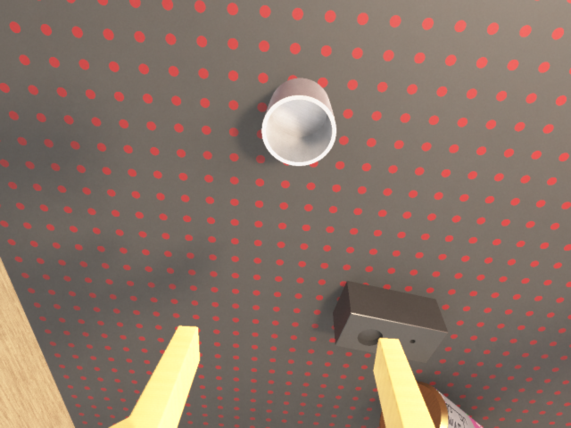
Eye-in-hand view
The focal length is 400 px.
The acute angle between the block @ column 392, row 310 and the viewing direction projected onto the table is 80°.
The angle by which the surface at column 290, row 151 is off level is 88°.
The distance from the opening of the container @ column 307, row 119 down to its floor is 1.4 inches.
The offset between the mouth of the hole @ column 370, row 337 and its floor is 0.2 inches.
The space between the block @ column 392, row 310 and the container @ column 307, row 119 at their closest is 5.2 inches.
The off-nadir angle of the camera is 34°.
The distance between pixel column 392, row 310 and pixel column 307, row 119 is 6.6 inches.
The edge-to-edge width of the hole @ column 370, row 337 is 0.8 inches.
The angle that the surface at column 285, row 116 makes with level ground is 0°.
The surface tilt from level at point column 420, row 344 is 0°.
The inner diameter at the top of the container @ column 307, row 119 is 1.5 inches.
